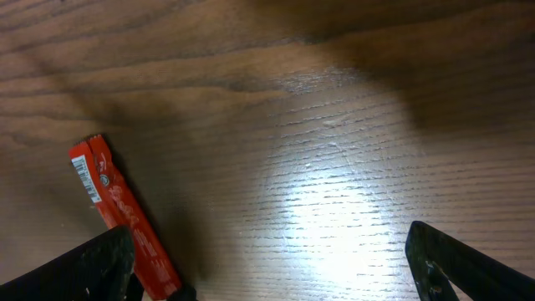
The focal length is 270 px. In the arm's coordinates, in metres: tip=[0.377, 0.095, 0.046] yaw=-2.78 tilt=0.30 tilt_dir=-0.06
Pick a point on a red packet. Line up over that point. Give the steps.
Red packet: at (103, 180)
Where the gripper would land: (293, 182)
Gap right in the image ~ -0.123 m
Gap up in the image ~ -0.011 m
Image right, in the arm's axes = (cos(yaw), sin(yaw)) = (cos(-2.78), sin(-2.78)) = (-0.935, -0.354)
Image up, in the arm's axes = (-sin(yaw), cos(yaw)) = (0.354, -0.935)
Move = gap right * image right + gap up * image up = -0.123 * (-0.935, -0.354) + (-0.011) * (0.354, -0.935) = (0.111, 0.054) m
Target = tip + move = (0.377, 0.095) + (0.111, 0.054) = (0.488, 0.149) m
Length of the move = sqrt(0.111**2 + 0.054**2) = 0.123 m
Lined up before the move (within 0.02 m)? 0.123 >= 0.02, so no
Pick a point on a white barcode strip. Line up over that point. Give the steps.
White barcode strip: at (78, 161)
Where the gripper would land: (293, 182)
Gap right in the image ~ -0.140 m
Gap up in the image ~ 0.000 m
Image right, in the arm's axes = (cos(yaw), sin(yaw)) = (cos(-2.78), sin(-2.78)) = (-0.935, -0.354)
Image up, in the arm's axes = (-sin(yaw), cos(yaw)) = (0.354, -0.935)
Move = gap right * image right + gap up * image up = -0.140 * (-0.935, -0.354) + 0.000 * (0.354, -0.935) = (0.131, 0.050) m
Target = tip + move = (0.377, 0.095) + (0.131, 0.050) = (0.508, 0.145) m
Length of the move = sqrt(0.131**2 + 0.050**2) = 0.140 m
Lined up before the move (within 0.02 m)? 0.140 >= 0.02, so no
